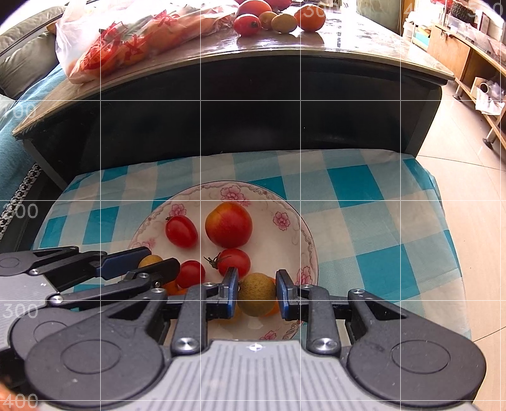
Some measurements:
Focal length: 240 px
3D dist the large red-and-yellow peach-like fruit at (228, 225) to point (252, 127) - 132 mm
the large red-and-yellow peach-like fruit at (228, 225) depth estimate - 204 mm
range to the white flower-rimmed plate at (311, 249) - 190 mm
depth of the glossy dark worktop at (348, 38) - 188 mm
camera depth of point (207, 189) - 243 mm
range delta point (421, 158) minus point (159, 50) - 429 mm
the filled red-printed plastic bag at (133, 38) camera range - 177 mm
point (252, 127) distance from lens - 266 mm
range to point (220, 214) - 206 mm
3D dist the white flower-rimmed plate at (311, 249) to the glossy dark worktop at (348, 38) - 233 mm
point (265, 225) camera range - 231 mm
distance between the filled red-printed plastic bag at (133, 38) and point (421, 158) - 832 mm
